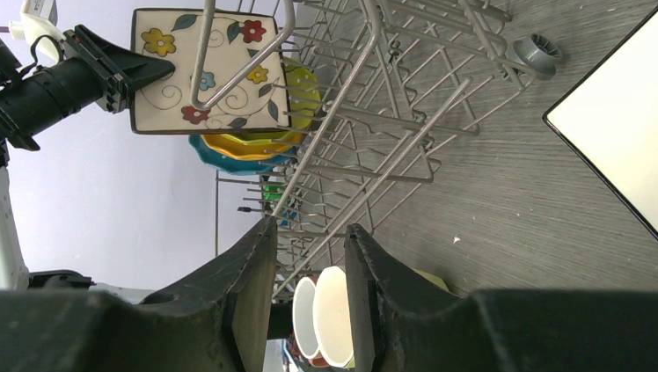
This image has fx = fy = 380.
### Tell me the distance from the viewpoint to the surface at (x=594, y=32). [inches] Number only.
10.2

### Tell me the distance from the viewpoint to the surface at (x=373, y=311). [inches] Number only.
2.9

### Tell me the distance from the viewpoint to the surface at (x=561, y=287). [inches] Number only.
10.5

